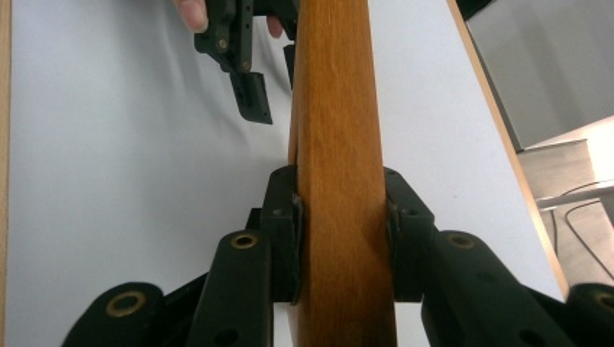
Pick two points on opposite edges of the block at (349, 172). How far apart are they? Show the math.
Actual size ≈ 2.4 cm
Endpoints: (298, 175), (383, 171)
Size in the image = sqrt((383 - 298)^2 + (175 - 171)^2) = 85 px
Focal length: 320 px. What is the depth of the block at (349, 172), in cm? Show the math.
Distance from the camera = focal length * actual size / size in the image = 320 * 2.4 / 85 = 9.0 cm
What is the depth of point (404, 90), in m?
0.363
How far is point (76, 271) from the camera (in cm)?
18.0
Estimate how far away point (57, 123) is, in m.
0.197
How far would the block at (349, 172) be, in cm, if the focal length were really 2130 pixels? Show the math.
Distance from the camera = focal length * actual size / size in the image = 2130 * 2.4 / 85 = 60.1 cm
